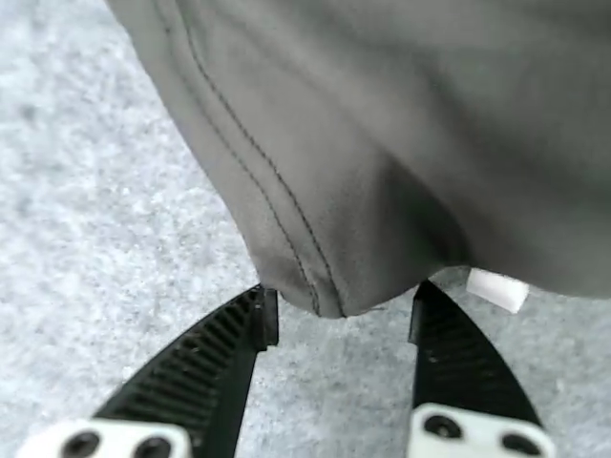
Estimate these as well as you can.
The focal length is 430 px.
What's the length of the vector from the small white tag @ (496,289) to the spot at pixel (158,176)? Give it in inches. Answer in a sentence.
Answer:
The spot at pixel (158,176) lies at a distance from the small white tag @ (496,289) of about 3.9 in.
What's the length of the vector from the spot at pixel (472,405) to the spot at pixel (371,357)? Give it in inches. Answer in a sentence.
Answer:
The spot at pixel (371,357) lies at a distance from the spot at pixel (472,405) of about 2.7 in.
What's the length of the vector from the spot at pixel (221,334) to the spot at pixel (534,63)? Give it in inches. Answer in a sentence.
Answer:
The spot at pixel (534,63) lies at a distance from the spot at pixel (221,334) of about 3.5 in.
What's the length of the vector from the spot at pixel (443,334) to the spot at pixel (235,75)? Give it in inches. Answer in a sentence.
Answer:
The spot at pixel (235,75) lies at a distance from the spot at pixel (443,334) of about 2.9 in.
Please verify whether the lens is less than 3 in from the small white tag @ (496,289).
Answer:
No.
